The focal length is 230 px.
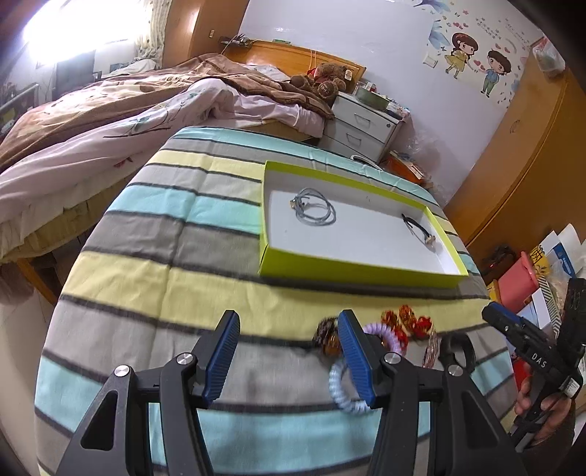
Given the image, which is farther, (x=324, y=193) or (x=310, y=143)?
(x=310, y=143)

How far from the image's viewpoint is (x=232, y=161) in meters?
0.30

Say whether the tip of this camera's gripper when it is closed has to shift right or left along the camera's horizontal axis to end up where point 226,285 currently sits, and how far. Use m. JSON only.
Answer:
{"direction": "left", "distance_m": 0.051}

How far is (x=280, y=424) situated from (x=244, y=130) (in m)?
0.43

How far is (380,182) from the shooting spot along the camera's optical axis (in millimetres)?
404

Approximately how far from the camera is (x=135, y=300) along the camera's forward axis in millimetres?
135

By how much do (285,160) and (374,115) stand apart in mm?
1046

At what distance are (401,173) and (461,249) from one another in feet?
3.91

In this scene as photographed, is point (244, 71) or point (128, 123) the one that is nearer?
point (128, 123)

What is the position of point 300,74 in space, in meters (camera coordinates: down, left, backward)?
(-1.178, -0.063, -1.112)

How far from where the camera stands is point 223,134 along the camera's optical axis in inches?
13.77

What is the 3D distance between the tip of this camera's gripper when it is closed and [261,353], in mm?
44

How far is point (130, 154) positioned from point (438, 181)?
6.053 ft

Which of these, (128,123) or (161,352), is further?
(128,123)

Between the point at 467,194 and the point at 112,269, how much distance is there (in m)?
1.62

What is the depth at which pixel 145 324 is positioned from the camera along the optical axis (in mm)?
129

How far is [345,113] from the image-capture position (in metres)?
1.10

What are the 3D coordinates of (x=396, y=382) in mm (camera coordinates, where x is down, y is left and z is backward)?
(43, -36, -62)

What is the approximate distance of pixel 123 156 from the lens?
0.41 m

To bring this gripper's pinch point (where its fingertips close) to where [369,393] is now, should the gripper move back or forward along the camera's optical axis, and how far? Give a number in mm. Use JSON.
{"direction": "back", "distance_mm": 66}

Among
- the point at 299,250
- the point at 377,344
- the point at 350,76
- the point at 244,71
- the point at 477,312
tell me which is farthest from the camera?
the point at 244,71

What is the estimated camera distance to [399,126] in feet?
3.84

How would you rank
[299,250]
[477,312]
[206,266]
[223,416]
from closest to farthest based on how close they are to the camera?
[223,416] < [206,266] < [299,250] < [477,312]

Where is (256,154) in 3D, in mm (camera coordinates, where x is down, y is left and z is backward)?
(-161, 55, -330)

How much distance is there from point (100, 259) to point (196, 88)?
66.9 cm

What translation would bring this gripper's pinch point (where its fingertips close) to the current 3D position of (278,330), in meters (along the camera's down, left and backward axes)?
(0.021, 0.009, -0.033)

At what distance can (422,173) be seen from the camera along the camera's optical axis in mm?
1342
